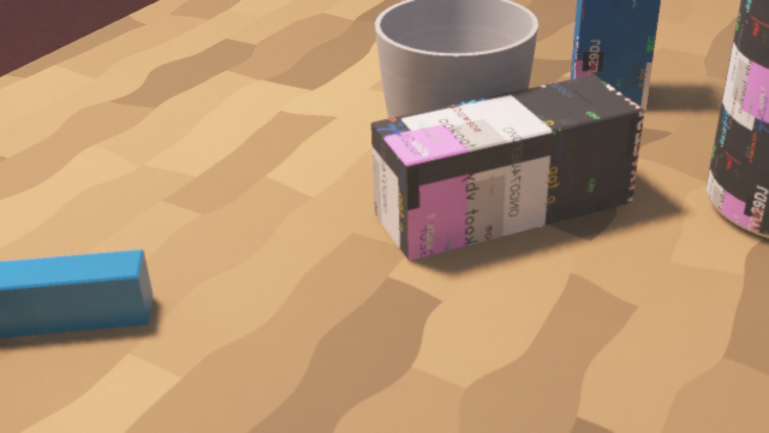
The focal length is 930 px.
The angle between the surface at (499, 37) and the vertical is 5°.
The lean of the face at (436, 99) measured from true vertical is 6°.
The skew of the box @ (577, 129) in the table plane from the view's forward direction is 69°.
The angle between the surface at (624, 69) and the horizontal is 90°.
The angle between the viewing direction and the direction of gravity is 56°.
